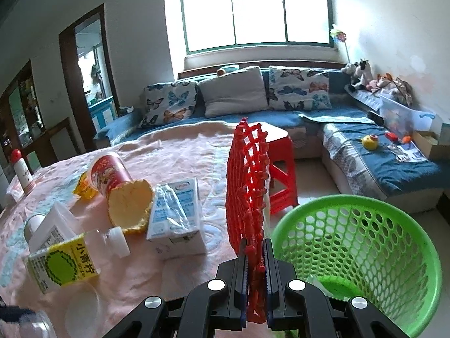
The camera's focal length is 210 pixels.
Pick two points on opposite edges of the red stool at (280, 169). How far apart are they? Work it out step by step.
True size ≈ 42.6 cm
Edges: (276, 126), (284, 208)
Apparent size = √((284 - 276)² + (208 - 126)²) = 82 px
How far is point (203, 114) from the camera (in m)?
1.792
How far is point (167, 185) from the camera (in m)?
0.279
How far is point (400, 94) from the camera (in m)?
1.197
